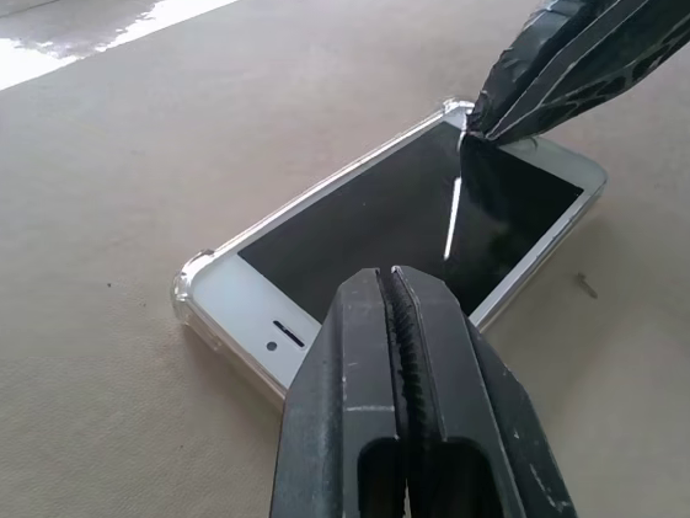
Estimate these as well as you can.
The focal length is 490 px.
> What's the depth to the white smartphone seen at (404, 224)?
That's 13.8 centimeters.
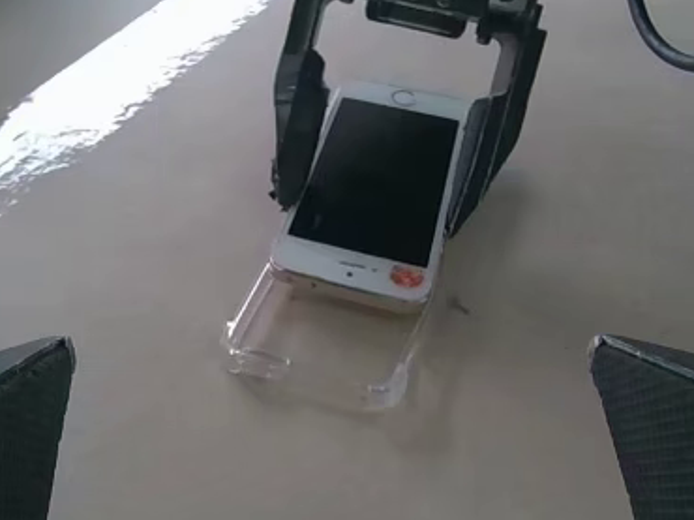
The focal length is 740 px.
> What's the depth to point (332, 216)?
That's 25.9 centimeters.
